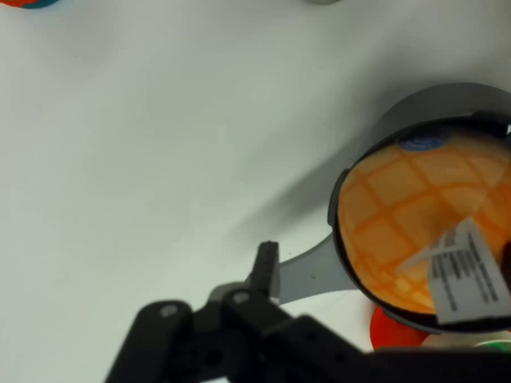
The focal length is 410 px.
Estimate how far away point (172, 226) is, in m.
0.323
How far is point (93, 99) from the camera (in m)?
0.296
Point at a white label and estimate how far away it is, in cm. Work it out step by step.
Location: (465, 281)
Endpoints: (434, 305), (496, 263)
Span in pixels = sqrt((496 - 434)^2 + (305 - 263)^2) = 75 px
Actual span ≈ 2.1 cm
Depth = focal length * actual span / span in pixels = 410 * 2.1 / 75 = 11.5 cm
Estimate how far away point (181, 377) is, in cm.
10.4
